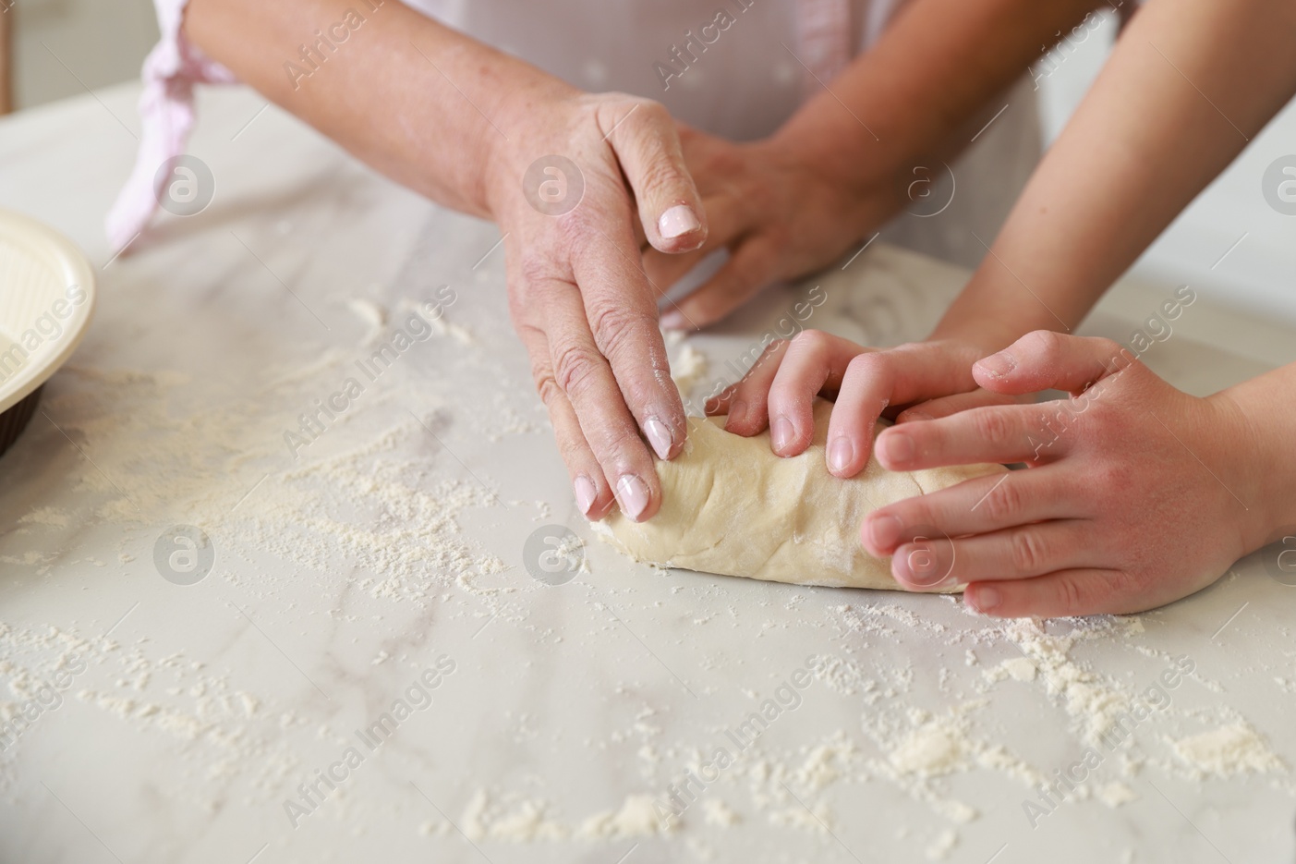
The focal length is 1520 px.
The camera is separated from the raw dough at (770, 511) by 24.1 inches.
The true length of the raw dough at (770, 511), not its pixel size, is 6.5 inches.
